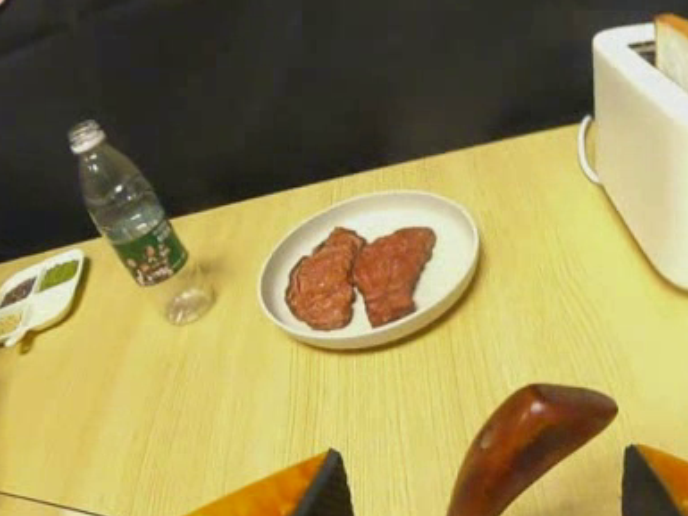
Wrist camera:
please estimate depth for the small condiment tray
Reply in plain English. Close to 26.9 in.
